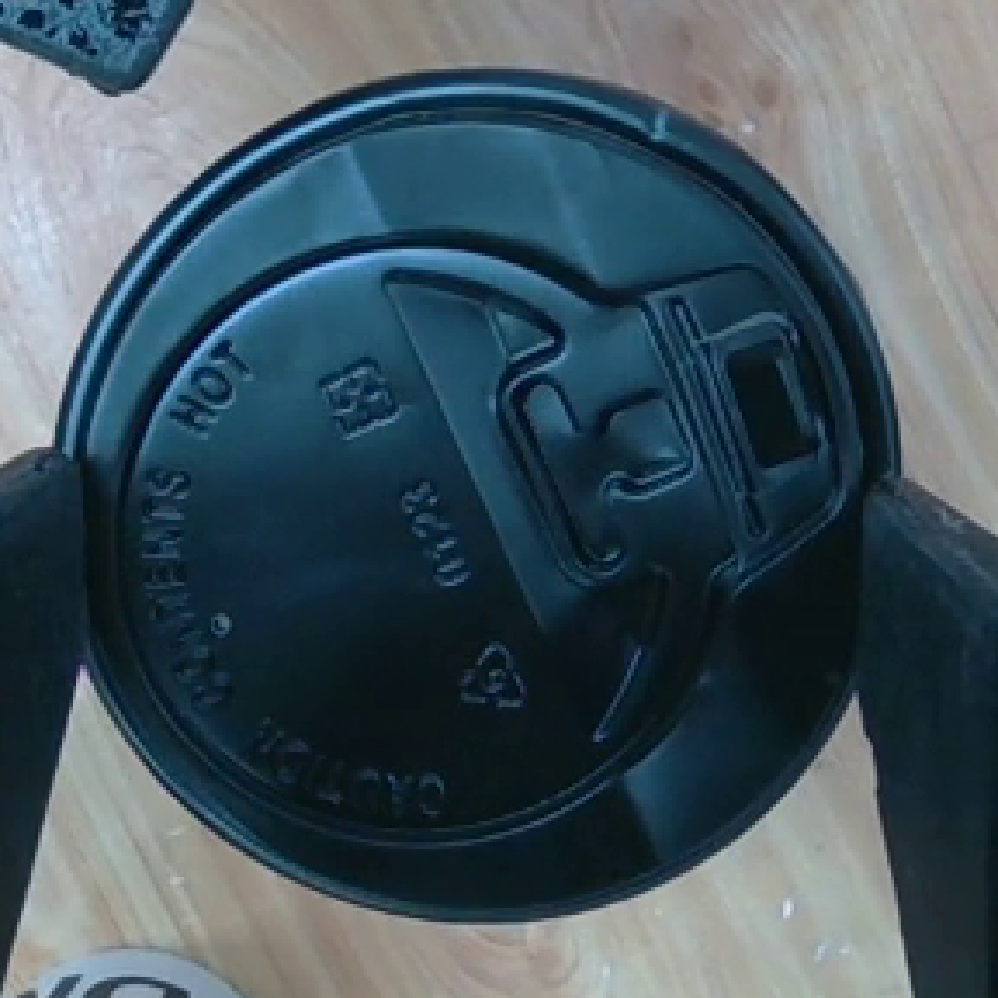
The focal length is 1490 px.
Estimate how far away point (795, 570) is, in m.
0.14
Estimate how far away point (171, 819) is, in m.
0.29
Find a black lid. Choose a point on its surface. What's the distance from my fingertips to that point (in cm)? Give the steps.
Where the fingertips would meet: pixel (466, 494), depth ~ 14.9 cm
Black lid: pixel (483, 427), depth ~ 14.1 cm
Forward = object depth - fingertip depth = 14.1 - 14.9 = -0.8 cm
Right of the fingertips ~ 0.2 cm
Down from the fingertips ~ -0.7 cm
Distance = sqrt(forward**2 + right**2 + down**2) = sqrt((-0.8)**2 + 0.2**2 + (-0.7)**2) = 1.1 cm
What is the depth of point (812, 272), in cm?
14.5
